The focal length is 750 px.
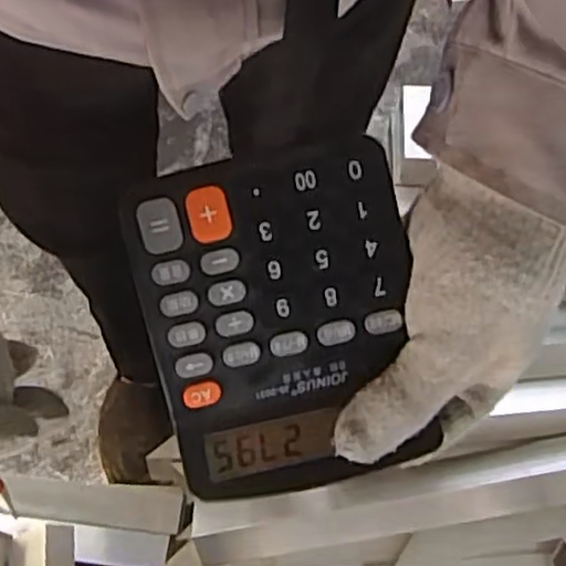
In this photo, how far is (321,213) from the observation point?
0.326m

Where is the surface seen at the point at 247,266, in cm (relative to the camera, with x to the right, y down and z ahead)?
(-1.6, -0.7, 32.6)

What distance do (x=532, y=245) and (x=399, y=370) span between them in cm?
7.2

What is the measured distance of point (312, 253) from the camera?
0.327 meters

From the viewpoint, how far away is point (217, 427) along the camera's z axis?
0.335m

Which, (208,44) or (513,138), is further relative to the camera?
(208,44)

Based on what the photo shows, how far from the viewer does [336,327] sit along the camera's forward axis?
331 mm

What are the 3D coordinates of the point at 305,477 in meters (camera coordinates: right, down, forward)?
(0.010, 0.086, 0.325)

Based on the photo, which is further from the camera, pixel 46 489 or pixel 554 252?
pixel 46 489

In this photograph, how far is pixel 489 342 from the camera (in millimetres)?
292

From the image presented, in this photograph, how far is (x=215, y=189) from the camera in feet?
1.060

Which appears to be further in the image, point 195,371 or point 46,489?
point 46,489

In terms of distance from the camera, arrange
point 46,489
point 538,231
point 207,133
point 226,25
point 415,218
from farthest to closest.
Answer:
point 207,133, point 46,489, point 226,25, point 415,218, point 538,231

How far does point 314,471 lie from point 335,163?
0.134 meters

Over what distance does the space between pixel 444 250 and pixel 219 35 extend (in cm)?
17.3

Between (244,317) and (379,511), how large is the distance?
1.788ft

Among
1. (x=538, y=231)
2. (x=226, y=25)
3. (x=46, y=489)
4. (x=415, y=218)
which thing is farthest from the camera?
(x=46, y=489)

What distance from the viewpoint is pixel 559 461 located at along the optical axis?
0.740 m

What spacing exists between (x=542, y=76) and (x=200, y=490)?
21.9 centimetres

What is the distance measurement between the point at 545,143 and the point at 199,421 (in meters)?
0.185

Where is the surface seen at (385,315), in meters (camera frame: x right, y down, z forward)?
(0.045, 0.015, 0.329)

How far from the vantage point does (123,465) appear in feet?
3.403

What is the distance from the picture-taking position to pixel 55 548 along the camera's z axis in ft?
2.797
